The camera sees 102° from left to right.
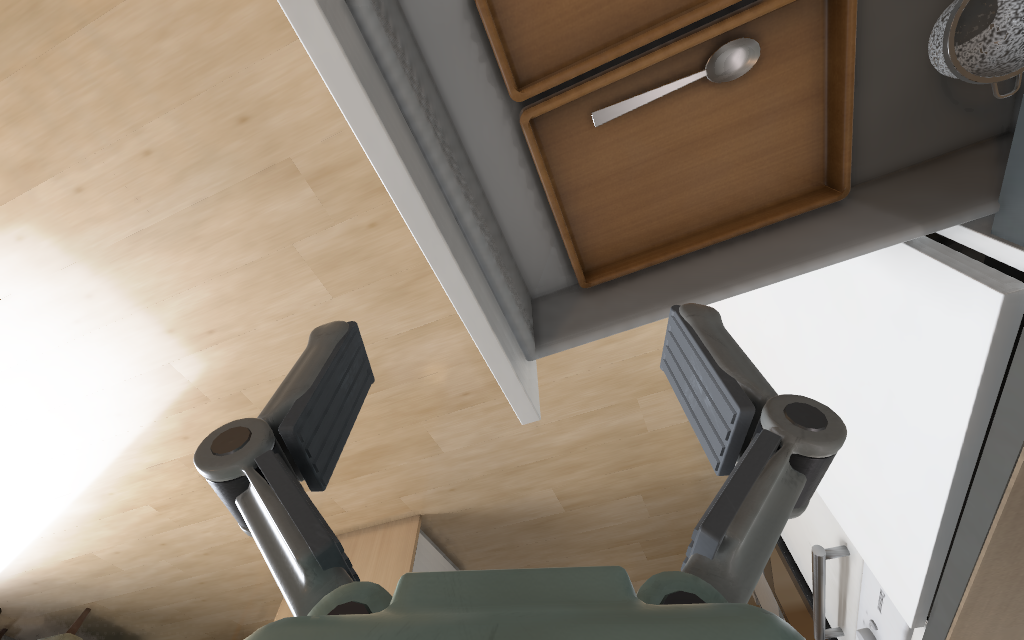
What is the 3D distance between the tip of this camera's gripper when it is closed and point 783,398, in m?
0.07

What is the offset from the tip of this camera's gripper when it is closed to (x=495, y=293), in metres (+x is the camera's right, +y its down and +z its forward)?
(-0.014, -0.029, 0.205)

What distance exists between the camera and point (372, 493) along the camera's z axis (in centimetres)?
182.1

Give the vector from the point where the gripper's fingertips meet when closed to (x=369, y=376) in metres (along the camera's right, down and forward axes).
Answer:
(-0.047, 0.011, 0.001)

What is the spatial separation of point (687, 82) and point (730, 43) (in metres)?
0.04

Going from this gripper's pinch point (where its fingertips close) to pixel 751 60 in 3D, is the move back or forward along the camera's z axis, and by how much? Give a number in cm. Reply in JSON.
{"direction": "forward", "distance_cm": 18.1}

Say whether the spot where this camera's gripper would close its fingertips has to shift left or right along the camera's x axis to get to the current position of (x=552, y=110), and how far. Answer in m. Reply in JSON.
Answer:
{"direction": "right", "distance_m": 0.032}

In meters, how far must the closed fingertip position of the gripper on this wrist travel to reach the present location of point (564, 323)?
0.26

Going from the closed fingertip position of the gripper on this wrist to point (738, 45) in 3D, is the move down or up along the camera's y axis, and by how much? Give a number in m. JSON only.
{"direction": "up", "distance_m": 0.213}

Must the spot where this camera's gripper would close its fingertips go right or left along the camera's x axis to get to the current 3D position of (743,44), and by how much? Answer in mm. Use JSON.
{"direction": "right", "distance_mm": 172}

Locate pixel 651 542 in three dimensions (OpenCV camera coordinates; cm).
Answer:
(68.3, 108.9, 204.8)

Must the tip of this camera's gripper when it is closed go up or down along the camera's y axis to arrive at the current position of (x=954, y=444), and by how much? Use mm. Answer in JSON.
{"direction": "down", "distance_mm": 109}

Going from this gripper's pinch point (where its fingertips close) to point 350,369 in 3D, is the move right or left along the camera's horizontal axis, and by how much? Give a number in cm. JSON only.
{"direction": "left", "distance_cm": 4.8}

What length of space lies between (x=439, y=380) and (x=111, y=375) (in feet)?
3.70

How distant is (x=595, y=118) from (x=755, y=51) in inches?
4.86

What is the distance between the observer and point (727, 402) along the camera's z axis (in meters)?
0.10

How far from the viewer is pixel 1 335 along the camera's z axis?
1347 mm

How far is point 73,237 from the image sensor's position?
45.75 inches

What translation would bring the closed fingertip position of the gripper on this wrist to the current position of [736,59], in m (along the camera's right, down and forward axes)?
(0.171, -0.206, 0.184)

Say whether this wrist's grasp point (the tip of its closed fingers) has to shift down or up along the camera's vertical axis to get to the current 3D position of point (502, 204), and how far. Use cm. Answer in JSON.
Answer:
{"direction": "up", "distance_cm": 11.5}
